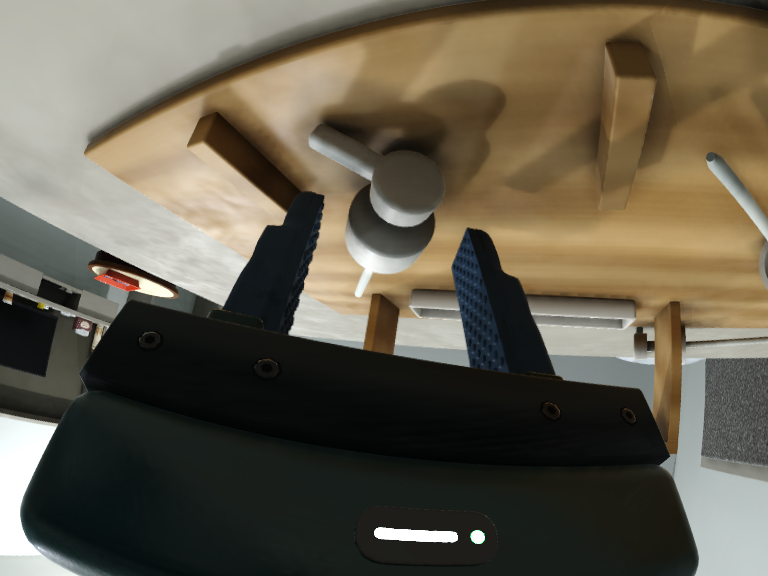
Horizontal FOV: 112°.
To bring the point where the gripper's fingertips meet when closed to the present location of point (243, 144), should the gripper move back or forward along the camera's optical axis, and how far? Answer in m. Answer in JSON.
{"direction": "back", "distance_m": 0.019}

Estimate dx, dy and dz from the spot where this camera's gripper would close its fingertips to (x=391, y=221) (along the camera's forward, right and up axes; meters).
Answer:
(-0.027, 0.000, 0.000)

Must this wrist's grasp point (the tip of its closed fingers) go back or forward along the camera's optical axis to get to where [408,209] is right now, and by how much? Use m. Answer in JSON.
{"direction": "back", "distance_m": 0.036}

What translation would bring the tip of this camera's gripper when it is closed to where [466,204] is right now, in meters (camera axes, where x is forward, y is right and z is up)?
(0.007, 0.031, 0.013)

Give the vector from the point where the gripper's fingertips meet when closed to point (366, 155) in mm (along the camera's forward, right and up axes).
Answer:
(-32, -8, 20)

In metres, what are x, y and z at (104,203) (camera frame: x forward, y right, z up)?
(0.224, -0.197, 0.060)

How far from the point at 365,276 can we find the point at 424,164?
0.097 m

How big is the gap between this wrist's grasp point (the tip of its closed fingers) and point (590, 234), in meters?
0.092

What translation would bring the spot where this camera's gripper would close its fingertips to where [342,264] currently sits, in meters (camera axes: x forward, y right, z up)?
(0.102, -0.030, -0.006)

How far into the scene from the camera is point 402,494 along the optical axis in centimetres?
4.7

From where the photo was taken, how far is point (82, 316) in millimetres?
2082

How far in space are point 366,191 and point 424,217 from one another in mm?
32

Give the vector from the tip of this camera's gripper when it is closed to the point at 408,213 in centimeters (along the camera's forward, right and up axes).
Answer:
(-3.5, 0.4, 0.1)

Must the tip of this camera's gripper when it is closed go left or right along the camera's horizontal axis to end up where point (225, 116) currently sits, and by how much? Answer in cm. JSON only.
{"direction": "left", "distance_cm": 5.8}

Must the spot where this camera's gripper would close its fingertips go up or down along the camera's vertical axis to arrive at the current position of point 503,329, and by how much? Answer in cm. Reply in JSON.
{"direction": "down", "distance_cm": 3.3}

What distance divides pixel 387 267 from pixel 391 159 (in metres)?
0.045

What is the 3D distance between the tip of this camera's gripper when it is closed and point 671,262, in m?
0.149

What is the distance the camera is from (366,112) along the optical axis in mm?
114

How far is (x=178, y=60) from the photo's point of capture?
0.104 metres

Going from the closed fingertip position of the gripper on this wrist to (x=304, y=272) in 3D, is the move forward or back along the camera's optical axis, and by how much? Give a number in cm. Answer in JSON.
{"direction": "back", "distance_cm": 2.9}
